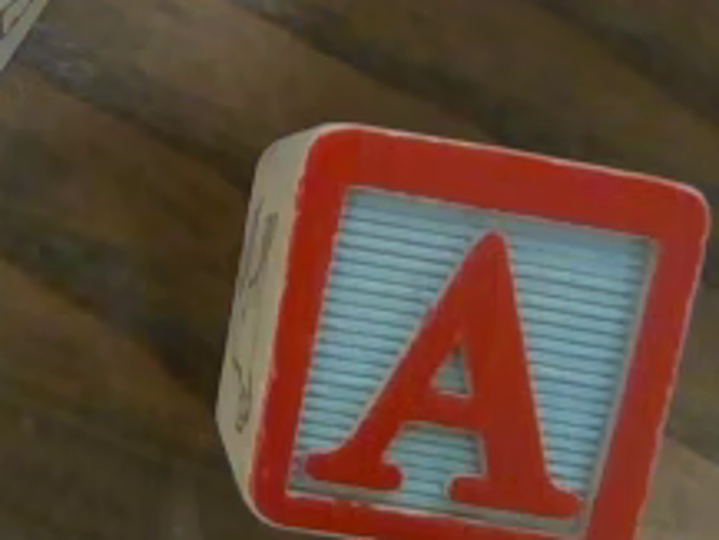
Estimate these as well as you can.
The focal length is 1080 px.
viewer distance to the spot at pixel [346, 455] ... 7.8 cm
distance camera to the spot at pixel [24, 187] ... 10.1 cm
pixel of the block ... [472, 352]
